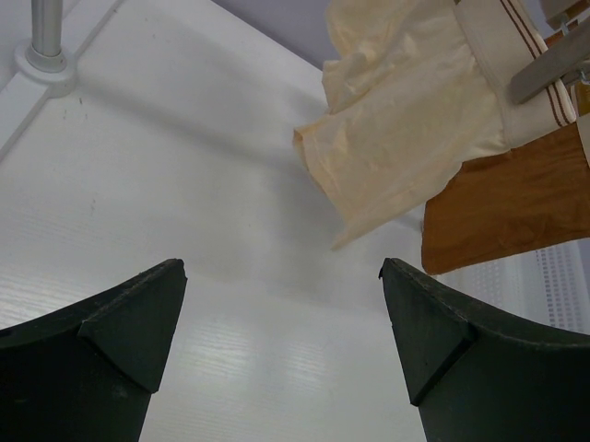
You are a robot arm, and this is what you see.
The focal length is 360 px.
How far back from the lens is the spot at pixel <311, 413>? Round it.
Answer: Around 43 cm.
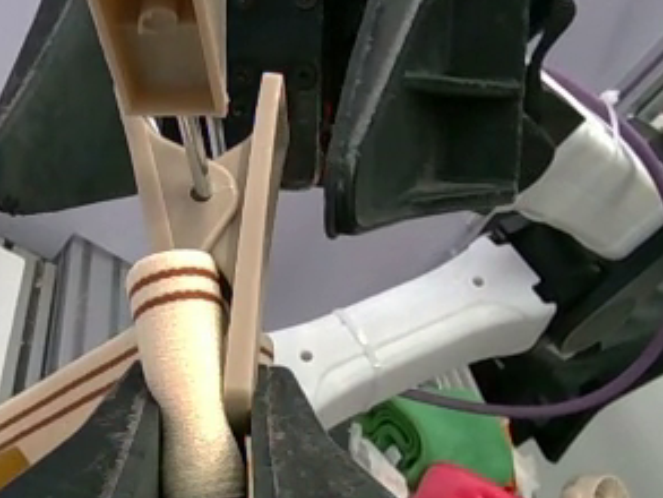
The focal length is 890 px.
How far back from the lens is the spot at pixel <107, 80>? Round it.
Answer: Around 18 cm.
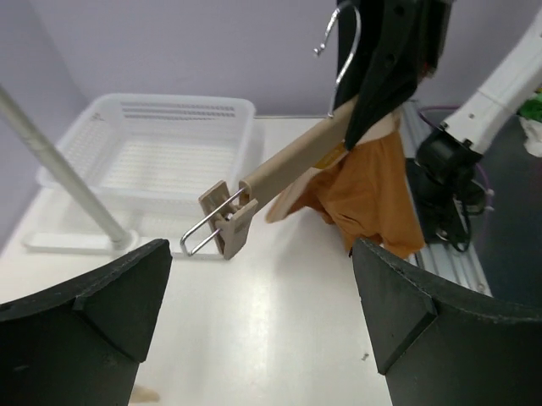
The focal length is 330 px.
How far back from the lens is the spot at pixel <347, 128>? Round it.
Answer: Around 27 cm.
